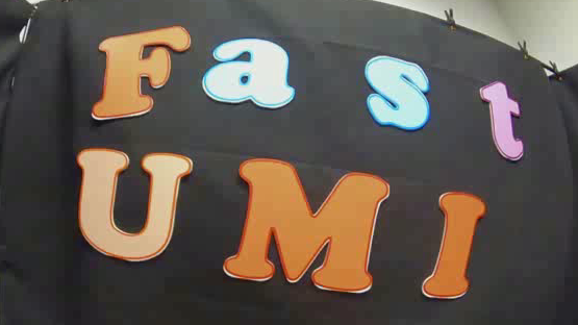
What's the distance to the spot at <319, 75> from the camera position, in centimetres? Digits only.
87.3
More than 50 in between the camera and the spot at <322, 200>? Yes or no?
No
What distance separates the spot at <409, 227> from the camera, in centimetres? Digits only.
78.7
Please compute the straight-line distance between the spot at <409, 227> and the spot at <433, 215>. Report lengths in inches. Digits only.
3.3
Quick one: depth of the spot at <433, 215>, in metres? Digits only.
0.802
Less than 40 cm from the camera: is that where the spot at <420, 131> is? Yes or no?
No
